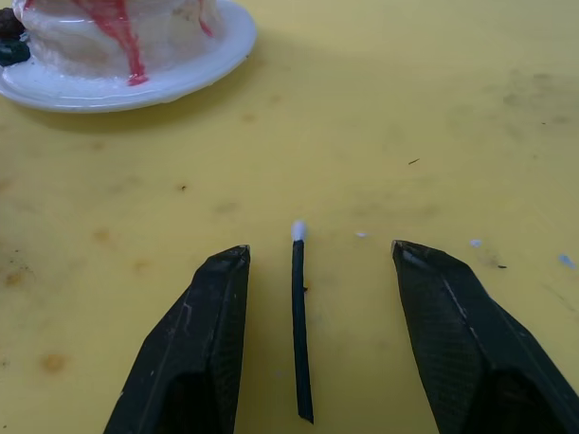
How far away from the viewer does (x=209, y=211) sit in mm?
122

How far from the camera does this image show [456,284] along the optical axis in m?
0.073

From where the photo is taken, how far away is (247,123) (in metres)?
0.154

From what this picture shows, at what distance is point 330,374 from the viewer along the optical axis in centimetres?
9.0

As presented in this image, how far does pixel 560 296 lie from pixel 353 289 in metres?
0.059

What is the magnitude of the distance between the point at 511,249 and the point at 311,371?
0.073 m

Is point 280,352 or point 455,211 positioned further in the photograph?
point 455,211

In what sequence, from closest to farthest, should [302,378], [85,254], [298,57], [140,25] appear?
[302,378] < [85,254] < [140,25] < [298,57]

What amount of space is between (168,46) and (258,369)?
0.128m

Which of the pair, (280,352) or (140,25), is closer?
(280,352)

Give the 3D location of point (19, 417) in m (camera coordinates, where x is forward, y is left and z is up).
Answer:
(0.085, 0.062, -0.046)

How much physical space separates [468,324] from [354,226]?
58mm

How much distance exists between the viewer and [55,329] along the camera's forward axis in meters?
0.098

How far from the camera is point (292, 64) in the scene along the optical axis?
7.31 inches

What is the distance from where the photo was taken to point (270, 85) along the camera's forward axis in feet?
0.570

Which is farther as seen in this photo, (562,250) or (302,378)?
(562,250)

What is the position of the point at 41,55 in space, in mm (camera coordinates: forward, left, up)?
(153, 104, 68)

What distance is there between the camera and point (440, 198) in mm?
127

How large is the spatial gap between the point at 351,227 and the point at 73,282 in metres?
0.084

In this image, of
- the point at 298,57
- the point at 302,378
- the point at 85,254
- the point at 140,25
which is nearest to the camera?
the point at 302,378

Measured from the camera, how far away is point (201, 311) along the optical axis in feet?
0.227

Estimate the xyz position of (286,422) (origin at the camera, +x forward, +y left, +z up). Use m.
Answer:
(0.083, 0.001, -0.046)

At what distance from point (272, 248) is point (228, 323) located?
4.4cm
